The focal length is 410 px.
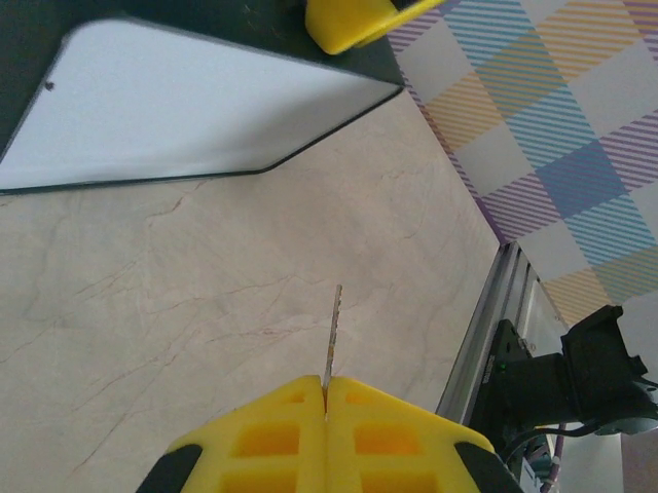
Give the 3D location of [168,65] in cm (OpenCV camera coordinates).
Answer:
(-4.8, -5.6, 12.3)

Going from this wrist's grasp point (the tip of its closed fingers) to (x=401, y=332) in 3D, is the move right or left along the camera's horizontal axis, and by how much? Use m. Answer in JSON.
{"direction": "right", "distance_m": 0.065}

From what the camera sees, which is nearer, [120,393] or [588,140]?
[120,393]

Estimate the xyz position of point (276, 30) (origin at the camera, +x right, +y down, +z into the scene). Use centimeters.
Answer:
(-1.6, -7.4, 13.6)

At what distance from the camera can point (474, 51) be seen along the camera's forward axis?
1.915ft

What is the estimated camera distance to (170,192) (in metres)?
0.23

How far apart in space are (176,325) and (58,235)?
68 millimetres

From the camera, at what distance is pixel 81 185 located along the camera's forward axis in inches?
7.57

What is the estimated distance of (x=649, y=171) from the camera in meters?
0.54

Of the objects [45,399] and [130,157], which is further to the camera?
[130,157]

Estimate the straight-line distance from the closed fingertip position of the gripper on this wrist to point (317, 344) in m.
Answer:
0.18

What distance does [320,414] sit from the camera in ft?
0.24

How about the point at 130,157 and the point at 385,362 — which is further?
the point at 385,362

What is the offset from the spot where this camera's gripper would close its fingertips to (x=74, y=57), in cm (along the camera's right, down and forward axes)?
(-6.6, -8.5, 1.2)

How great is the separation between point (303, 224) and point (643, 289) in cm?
58.2

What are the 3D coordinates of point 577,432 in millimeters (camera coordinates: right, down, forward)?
(222, 162, 348)

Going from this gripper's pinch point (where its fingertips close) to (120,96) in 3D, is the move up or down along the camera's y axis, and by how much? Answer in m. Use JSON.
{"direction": "up", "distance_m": 0.085}

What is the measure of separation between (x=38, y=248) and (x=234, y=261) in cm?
10.1

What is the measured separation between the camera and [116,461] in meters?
0.16

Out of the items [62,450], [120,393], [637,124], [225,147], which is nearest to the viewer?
[62,450]

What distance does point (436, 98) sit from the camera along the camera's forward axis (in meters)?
0.63

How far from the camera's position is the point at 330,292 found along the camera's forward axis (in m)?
0.30

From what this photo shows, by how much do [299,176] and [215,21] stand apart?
0.675 feet

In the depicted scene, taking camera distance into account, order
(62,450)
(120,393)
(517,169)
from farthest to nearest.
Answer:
(517,169) → (120,393) → (62,450)

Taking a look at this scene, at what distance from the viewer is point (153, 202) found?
0.731 feet

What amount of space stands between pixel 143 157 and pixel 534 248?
633mm

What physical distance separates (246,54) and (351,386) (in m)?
0.11
